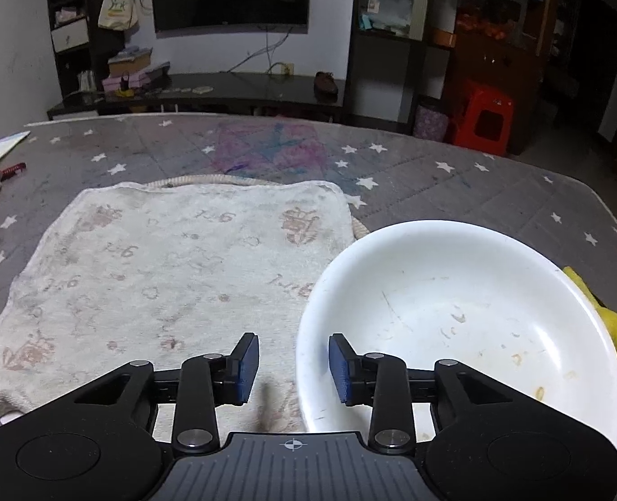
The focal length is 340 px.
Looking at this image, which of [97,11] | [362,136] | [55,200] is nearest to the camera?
[55,200]

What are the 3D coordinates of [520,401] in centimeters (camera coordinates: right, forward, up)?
(5.3, 6.5, -3.7)

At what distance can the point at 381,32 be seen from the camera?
1.46 m

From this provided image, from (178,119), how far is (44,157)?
22.3cm

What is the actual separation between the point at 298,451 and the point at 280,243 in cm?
22.0

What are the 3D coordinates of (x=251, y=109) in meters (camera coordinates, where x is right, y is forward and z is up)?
(-0.295, 1.656, 0.748)

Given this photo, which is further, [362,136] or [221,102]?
[221,102]

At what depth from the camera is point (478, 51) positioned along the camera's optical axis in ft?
5.43

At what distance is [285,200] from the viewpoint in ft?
1.02

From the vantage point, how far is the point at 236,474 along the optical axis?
4.9 centimetres

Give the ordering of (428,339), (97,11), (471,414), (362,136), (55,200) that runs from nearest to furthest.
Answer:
(471,414)
(428,339)
(55,200)
(362,136)
(97,11)

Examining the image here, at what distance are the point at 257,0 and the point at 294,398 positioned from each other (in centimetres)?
219.0

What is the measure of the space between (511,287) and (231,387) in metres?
0.22

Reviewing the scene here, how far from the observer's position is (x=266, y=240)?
0.27 metres

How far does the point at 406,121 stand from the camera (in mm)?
1875

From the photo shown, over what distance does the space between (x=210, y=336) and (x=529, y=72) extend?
2517mm

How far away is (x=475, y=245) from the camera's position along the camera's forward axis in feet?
0.75

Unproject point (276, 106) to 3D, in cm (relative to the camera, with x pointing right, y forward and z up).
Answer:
(-15.6, 160.3, 73.8)

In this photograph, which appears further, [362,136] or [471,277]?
[362,136]

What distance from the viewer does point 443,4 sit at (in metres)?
1.47

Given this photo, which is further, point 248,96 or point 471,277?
point 248,96

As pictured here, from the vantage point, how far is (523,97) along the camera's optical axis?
1803 mm

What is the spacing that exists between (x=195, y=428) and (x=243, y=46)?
2.30 m
